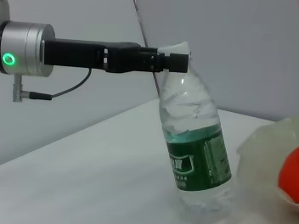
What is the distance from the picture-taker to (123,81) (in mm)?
1031

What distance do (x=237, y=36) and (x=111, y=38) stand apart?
292 mm

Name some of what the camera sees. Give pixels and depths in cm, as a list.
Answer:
- bottle (199, 161): 51.1 cm

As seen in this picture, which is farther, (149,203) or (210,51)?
(210,51)

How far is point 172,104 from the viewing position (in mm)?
511

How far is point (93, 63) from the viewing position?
0.514 metres

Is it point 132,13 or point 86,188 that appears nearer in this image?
point 86,188

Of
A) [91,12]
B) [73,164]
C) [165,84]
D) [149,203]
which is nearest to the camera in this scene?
[165,84]

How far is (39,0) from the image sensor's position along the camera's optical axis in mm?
921

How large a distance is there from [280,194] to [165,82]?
0.503ft

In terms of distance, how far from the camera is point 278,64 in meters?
0.747

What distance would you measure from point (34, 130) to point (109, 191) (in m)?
0.312

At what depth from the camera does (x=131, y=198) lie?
672mm

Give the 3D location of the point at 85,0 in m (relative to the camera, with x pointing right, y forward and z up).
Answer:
(-0.120, 0.961, 0.209)

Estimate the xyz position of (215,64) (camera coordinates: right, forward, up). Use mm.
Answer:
(110, 873, 79)

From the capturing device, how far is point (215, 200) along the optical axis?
53.2cm

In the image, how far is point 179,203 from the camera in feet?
2.054

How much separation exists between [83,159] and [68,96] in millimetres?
183
